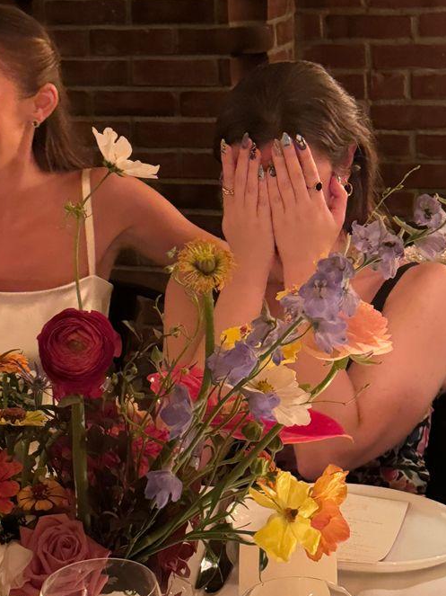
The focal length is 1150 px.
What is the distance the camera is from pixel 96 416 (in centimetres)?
94

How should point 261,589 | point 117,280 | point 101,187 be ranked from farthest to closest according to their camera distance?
point 117,280, point 101,187, point 261,589

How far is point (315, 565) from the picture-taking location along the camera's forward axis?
1.14 meters

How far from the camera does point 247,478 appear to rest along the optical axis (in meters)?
0.93

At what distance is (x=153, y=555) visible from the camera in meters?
0.97

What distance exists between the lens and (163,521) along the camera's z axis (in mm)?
954

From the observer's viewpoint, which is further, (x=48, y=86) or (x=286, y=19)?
(x=286, y=19)

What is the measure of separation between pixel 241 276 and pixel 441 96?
1.42 metres

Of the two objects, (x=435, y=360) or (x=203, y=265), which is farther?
(x=435, y=360)

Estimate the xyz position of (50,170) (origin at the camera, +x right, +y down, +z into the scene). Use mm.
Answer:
(-346, -255, 2294)

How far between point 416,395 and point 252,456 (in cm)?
85

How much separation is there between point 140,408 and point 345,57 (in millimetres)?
2282

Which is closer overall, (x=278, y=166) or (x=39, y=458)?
(x=39, y=458)

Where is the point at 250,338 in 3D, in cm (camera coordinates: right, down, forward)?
(2, 3, 85)

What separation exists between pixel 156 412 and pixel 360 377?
84 centimetres

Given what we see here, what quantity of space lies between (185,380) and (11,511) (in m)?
0.18

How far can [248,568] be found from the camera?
47.1 inches

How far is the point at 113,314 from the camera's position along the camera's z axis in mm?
2482

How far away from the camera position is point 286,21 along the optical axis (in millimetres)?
2988

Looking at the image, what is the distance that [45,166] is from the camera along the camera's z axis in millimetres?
2293

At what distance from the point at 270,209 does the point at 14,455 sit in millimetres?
976

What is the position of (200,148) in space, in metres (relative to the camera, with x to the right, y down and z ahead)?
(-0.06, -0.38, 2.92)

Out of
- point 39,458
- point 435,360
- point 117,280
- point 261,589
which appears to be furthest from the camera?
point 117,280
